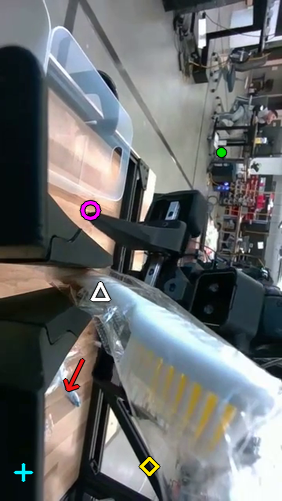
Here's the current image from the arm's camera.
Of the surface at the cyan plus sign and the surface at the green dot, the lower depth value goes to the surface at the cyan plus sign.
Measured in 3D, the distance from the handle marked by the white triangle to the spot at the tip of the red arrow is 479 millimetres.
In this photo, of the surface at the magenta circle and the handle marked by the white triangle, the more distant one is the surface at the magenta circle.
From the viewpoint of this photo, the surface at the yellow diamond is 513 millimetres away.
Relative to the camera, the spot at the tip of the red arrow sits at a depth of 474 millimetres.
